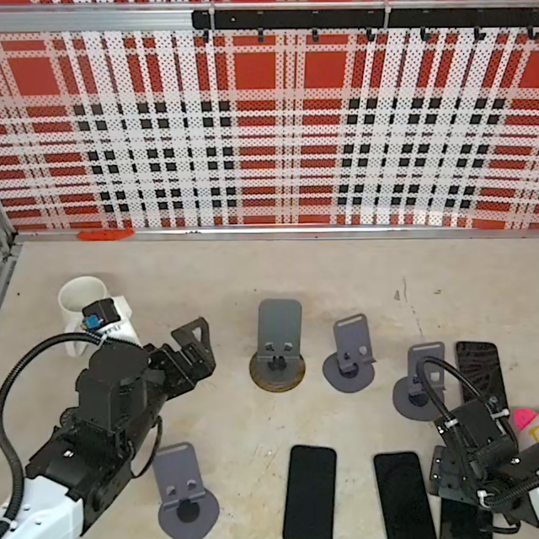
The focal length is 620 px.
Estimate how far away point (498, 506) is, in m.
0.658
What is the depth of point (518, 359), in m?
1.051
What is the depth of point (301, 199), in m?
1.249
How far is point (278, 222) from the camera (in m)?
1.290
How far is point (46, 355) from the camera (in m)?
0.711
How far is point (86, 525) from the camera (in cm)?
58.1
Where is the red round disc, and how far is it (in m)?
(97, 236), 1.273 m
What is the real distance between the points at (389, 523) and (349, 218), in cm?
62.7
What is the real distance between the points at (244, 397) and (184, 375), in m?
0.299
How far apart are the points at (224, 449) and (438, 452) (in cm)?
31.5
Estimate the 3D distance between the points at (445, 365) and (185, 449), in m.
0.366
